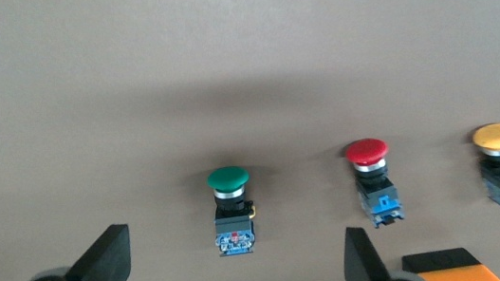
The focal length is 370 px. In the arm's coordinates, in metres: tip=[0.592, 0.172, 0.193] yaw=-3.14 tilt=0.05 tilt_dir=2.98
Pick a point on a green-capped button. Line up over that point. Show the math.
Green-capped button: at (226, 179)
Spot straight below the gripper: (242, 139)
Gap right in the picture ≈ -0.015 m
Gap up in the picture ≈ -0.033 m
Picture right, in the arm's axes = (cos(yaw), sin(yaw)) = (cos(-3.14), sin(-3.14)) = (-1.000, -0.002)
Picture up, in the arm's axes = (-sin(yaw), cos(yaw)) = (0.002, -1.000)
Move = gap right × picture right + gap up × picture up = -0.015 × (-1.000, -0.002) + (-0.033) × (0.002, -1.000) = (0.015, 0.033) m
Goal = tip + move = (0.592, 0.172) + (0.015, 0.033) = (0.607, 0.205) m
Distance to move = √(0.015² + 0.033²) = 0.036 m
Lined up to begin with (within 0.02 m)? 0.036 ≥ 0.02, so no
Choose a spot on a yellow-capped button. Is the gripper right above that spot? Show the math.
Yellow-capped button: at (495, 137)
Spot straight below the gripper: (242, 139)
Gap right in the picture ≈ 0.239 m
Gap up in the picture ≈ 0.003 m
Picture right, in the arm's axes = (cos(yaw), sin(yaw)) = (cos(-3.14), sin(-3.14)) = (-1.000, -0.002)
Picture up, in the arm's axes = (-sin(yaw), cos(yaw)) = (0.002, -1.000)
Move = gap right × picture right + gap up × picture up = 0.239 × (-1.000, -0.002) + 0.003 × (0.002, -1.000) = (-0.239, -0.003) m
Goal = tip + move = (0.592, 0.172) + (-0.239, -0.003) = (0.353, 0.169) m
Distance to move = √((-0.239)² + (-0.003)²) = 0.239 m
Lined up (within 0.02 m)? 0.239 ≥ 0.02, so no
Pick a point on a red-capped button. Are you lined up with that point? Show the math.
Red-capped button: at (364, 153)
Spot straight below the gripper: (242, 139)
Gap right in the picture ≈ 0.113 m
Gap up in the picture ≈ -0.010 m
Picture right, in the arm's axes = (cos(yaw), sin(yaw)) = (cos(-3.14), sin(-3.14)) = (-1.000, -0.002)
Picture up, in the arm's axes = (-sin(yaw), cos(yaw)) = (0.002, -1.000)
Move = gap right × picture right + gap up × picture up = 0.113 × (-1.000, -0.002) + (-0.010) × (0.002, -1.000) = (-0.113, 0.010) m
Goal = tip + move = (0.592, 0.172) + (-0.113, 0.010) = (0.479, 0.182) m
Distance to move = √((-0.113)² + 0.010²) = 0.113 m
Lined up (within 0.02 m)? 0.113 ≥ 0.02, so no
